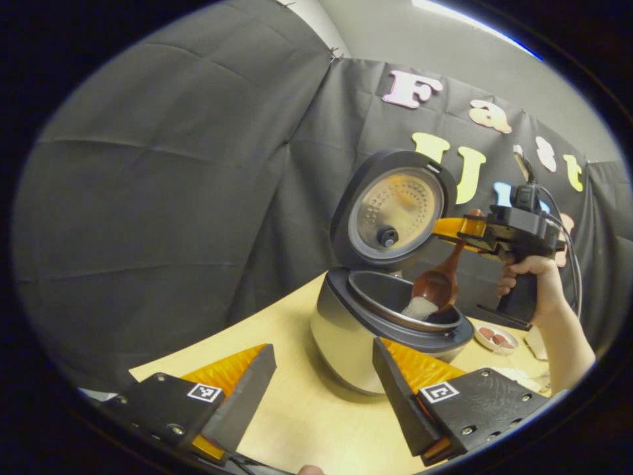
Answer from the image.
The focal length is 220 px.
How far from the camera would you say the rice cooker at pixel (x=387, y=309) is (meters)? Answer: 0.245 m
which one is more distant the surface at (x=296, y=327) or the surface at (x=304, y=246) Answer: the surface at (x=304, y=246)
Is the camera closer to the surface at (x=159, y=270) than to the surface at (x=279, y=127)? (Y/N) Answer: Y
which is nearer, the surface at (x=209, y=155) or the surface at (x=348, y=301) Answer: the surface at (x=348, y=301)
What's the as-the-crow-flies distance from the surface at (x=304, y=246) to the surface at (x=348, y=301) (meters)? Answer: 0.666 m
What depth would a depth sensor at the camera report for the surface at (x=191, y=350) (meters)? Answer: 0.216 m
If you stretched a string from the surface at (x=209, y=155) straight to the rice cooker at pixel (x=387, y=309), how long would it be (meters)? Answer: 0.713 m
